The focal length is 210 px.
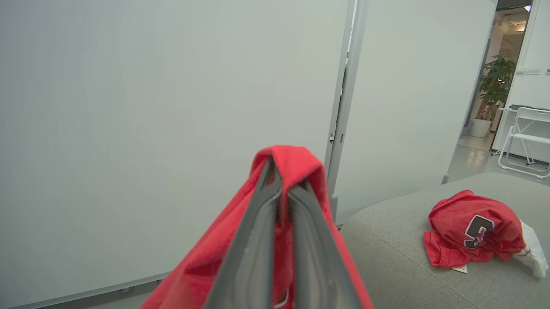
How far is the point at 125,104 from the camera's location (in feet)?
1.449

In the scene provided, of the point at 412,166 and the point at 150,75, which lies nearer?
the point at 150,75

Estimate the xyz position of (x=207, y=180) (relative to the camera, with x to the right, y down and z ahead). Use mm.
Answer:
(-184, 70, 584)

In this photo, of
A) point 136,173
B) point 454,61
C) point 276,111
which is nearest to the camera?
point 136,173

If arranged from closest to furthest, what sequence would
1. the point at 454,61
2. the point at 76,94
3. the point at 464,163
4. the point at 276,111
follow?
1. the point at 76,94
2. the point at 276,111
3. the point at 454,61
4. the point at 464,163

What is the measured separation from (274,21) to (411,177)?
3.141 ft

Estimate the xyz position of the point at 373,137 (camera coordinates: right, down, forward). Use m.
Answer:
(0.389, -0.065, 0.827)

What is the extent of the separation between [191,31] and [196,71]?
0.084m

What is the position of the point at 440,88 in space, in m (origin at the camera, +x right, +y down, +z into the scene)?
(0.733, -0.293, 0.907)

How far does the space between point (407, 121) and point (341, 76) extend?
420 mm

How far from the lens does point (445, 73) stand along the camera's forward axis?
88.9 cm

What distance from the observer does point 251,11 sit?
0.490m

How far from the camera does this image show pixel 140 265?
57.5 centimetres

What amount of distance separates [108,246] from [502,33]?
511.6 centimetres

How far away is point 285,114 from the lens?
2.067 ft

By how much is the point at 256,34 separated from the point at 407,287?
641 mm

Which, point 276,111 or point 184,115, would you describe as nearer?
point 184,115

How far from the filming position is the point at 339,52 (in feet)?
2.100

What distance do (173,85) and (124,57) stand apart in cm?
10.4

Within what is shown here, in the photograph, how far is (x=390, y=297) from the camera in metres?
0.423

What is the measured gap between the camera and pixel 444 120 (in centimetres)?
100.4

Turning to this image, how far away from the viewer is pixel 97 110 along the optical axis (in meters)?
0.421

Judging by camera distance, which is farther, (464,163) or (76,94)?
(464,163)
